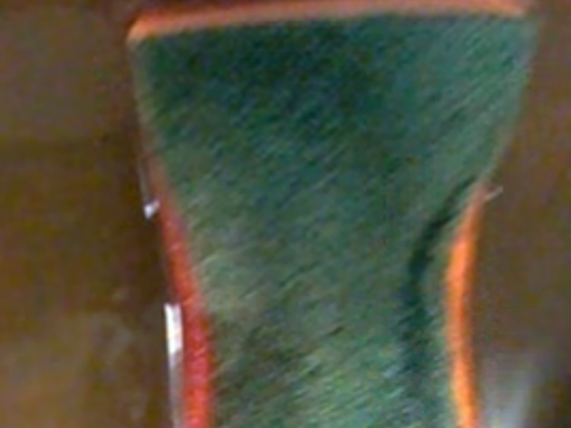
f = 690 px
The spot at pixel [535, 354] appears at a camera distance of 14 cm.
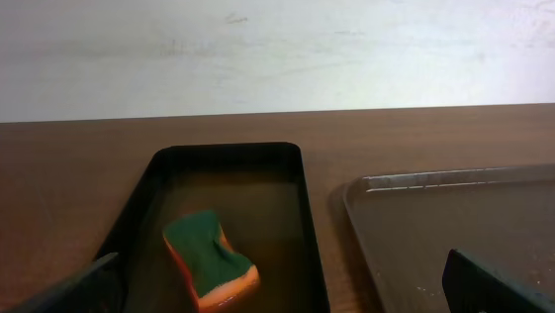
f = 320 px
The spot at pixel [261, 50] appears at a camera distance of 55 cm.
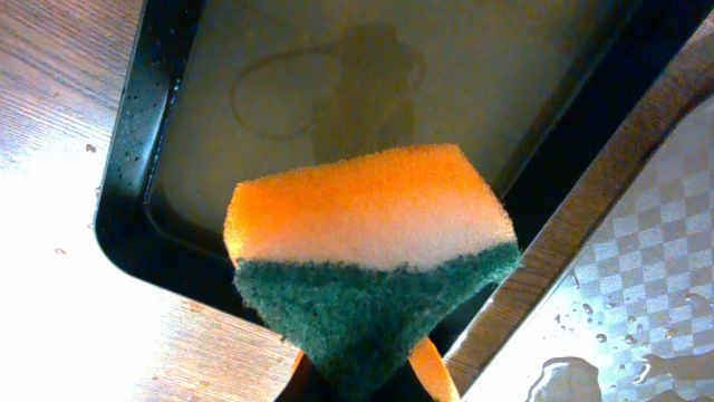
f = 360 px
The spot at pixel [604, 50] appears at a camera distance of 17 cm.
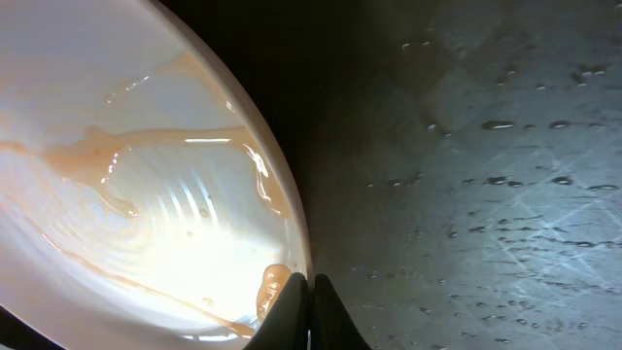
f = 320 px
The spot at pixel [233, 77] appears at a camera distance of 9 cm.
